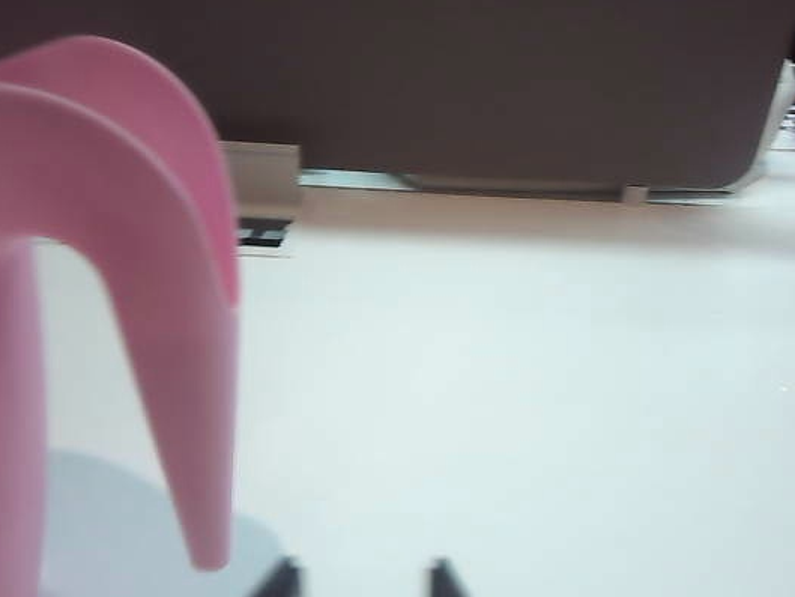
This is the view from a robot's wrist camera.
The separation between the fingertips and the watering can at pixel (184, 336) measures 11 cm.
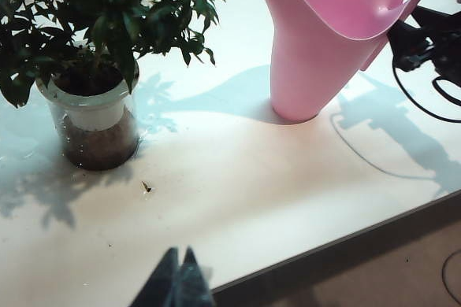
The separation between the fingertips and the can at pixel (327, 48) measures 38 cm.
